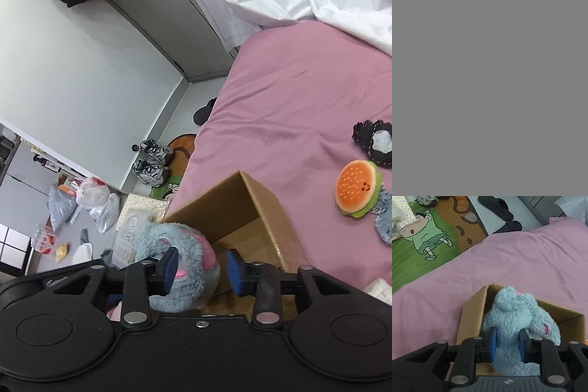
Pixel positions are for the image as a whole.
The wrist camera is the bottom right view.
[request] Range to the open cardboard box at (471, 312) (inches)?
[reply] approx. 7.2 inches
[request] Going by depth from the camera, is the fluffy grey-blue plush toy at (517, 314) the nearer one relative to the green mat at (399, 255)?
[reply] yes
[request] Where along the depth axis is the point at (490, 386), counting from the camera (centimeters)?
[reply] approx. 5.7 centimeters
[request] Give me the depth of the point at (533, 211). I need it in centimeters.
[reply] approx. 119.4 centimeters
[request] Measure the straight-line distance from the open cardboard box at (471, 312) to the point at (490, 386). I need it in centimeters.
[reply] approx. 12.9 centimeters
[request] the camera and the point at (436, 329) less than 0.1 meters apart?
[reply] no
